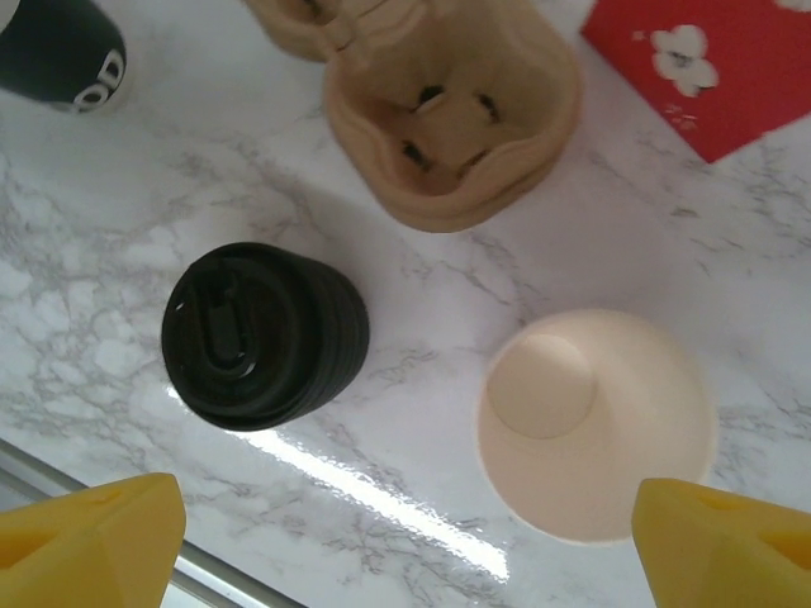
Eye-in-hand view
Input: With a gradient filter shading the lower part of the frame, which of the tan moulded carrier or the black lid receives heavier shading?
(a) the tan moulded carrier
(b) the black lid
Output: b
Input: Would sliding the black lid rightward in the image start closing the horizontal gap to the tan moulded carrier?
(a) no
(b) yes
Output: b
Input: If the camera were pointing due north, would the tan moulded carrier be east or west of the black lid?
(a) east
(b) west
Output: a
